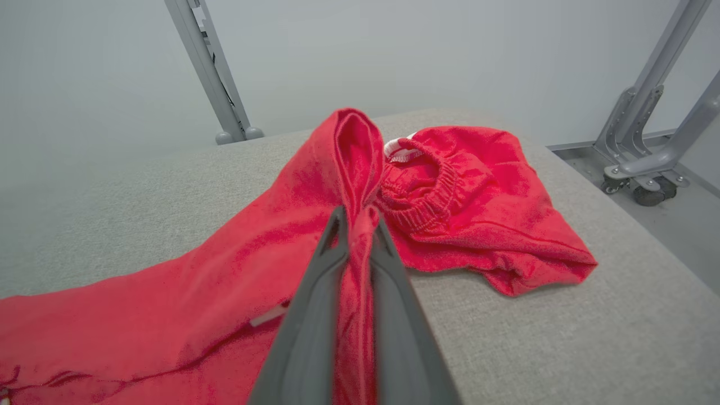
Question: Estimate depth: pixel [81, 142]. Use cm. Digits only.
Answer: 59.2

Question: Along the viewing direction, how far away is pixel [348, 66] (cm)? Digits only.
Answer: 59.2

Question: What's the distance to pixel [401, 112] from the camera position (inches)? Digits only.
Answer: 26.6

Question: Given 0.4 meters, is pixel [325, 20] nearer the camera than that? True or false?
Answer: False

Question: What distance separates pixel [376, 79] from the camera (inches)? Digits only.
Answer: 24.3

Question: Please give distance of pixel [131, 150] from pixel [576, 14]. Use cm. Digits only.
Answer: 103.9

